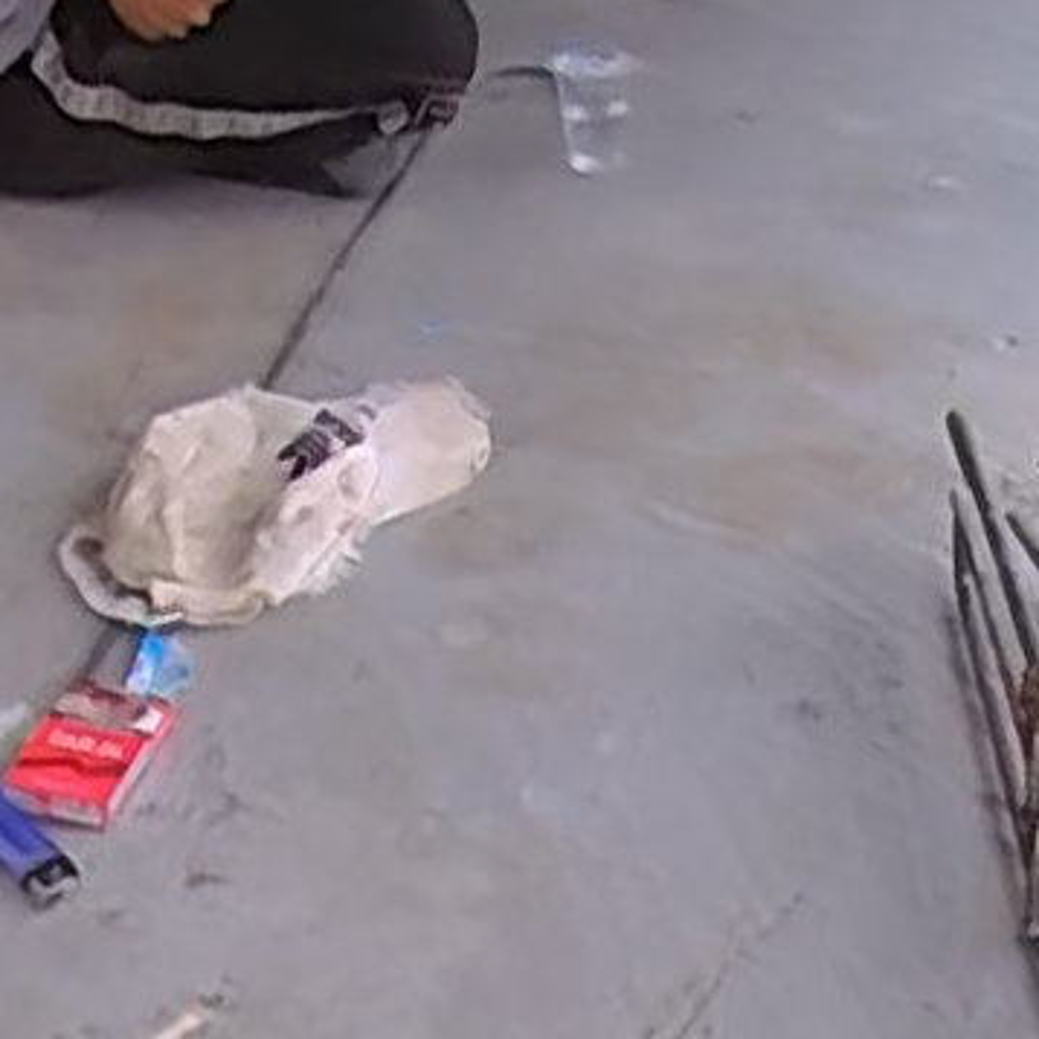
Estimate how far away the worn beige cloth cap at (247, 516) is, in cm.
117.9
